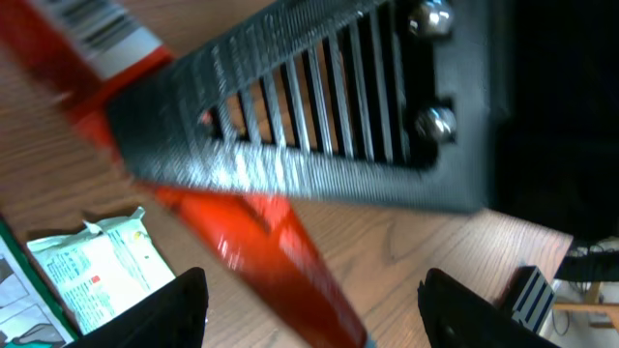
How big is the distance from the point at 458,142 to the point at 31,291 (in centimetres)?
31.6

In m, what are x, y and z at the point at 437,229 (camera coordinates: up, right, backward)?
(-0.080, 0.184, -0.457)

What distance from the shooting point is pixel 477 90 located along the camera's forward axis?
2.42 inches

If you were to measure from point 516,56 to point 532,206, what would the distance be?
3.0cm

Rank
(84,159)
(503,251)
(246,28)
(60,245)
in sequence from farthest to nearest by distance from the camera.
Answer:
(503,251) → (84,159) → (60,245) → (246,28)

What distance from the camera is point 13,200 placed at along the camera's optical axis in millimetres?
261

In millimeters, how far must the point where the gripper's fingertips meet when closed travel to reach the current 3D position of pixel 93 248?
240

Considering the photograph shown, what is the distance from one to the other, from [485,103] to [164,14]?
0.41m

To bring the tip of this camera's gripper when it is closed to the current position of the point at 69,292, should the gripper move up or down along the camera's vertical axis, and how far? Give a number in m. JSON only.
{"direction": "down", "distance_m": 0.059}

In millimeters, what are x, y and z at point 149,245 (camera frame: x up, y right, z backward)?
(-61, -141, -271)

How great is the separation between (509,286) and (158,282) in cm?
50.1

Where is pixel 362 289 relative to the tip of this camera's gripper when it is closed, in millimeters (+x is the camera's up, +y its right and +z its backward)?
(-104, 62, -283)

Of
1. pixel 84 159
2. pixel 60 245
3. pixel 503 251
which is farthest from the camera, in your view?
pixel 503 251

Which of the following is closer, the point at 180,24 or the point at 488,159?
the point at 488,159

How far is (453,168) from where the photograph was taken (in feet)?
0.21

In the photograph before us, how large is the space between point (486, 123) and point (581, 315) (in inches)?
103.34

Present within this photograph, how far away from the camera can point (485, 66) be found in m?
0.06

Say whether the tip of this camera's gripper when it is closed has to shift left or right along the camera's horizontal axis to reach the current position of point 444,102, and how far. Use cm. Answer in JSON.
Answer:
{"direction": "right", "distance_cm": 2.7}

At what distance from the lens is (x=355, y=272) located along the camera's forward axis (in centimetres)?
38.0

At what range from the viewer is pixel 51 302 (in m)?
0.24

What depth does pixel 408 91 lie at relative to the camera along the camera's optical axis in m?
0.07

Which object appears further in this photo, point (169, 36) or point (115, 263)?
point (169, 36)

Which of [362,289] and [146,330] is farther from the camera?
[362,289]

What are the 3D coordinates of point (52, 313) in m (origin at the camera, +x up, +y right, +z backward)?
(-0.107, -0.200, -0.239)

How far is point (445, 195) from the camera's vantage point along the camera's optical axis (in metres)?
0.07

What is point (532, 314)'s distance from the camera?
49.6 centimetres

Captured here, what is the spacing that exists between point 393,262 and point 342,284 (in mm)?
81
